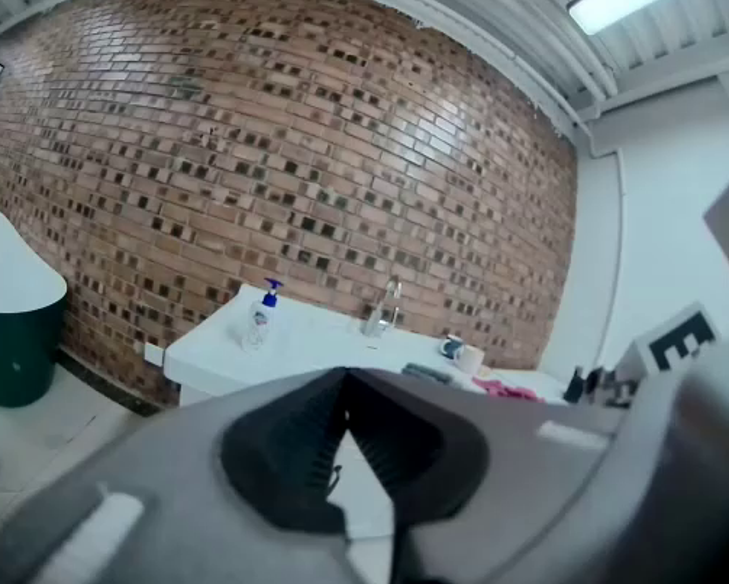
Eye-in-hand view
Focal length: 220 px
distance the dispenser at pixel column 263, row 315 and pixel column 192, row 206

around 0.574m

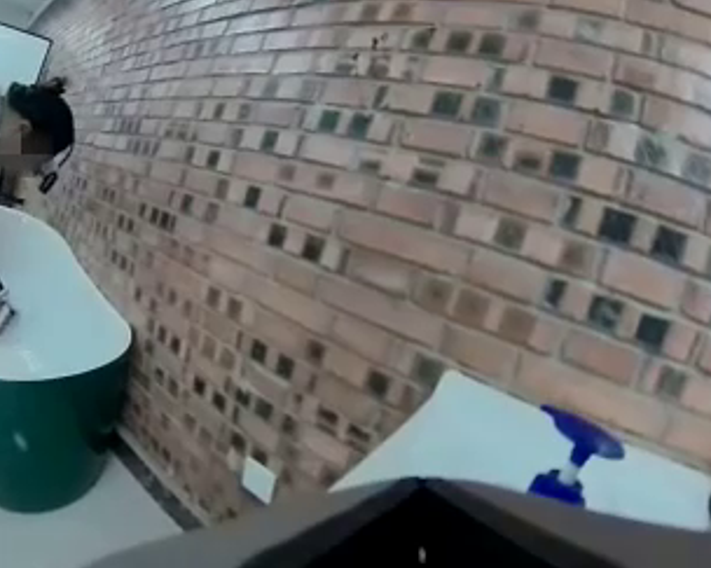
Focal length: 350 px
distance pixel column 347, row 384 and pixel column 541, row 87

around 0.582m

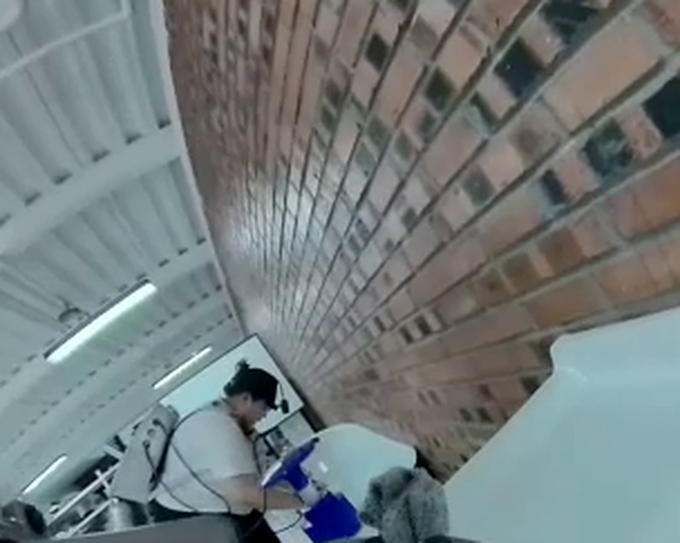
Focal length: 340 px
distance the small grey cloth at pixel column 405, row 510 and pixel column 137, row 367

around 4.824m

